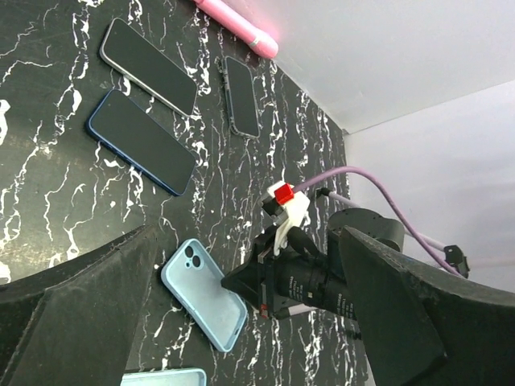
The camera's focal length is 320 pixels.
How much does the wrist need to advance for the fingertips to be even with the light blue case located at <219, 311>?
~7.6 cm
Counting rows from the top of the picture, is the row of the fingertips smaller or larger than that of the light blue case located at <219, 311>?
smaller
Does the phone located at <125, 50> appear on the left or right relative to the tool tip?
left
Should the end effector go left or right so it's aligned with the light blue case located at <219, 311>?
left
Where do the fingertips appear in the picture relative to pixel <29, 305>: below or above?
above
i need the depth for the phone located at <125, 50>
~40.6 cm
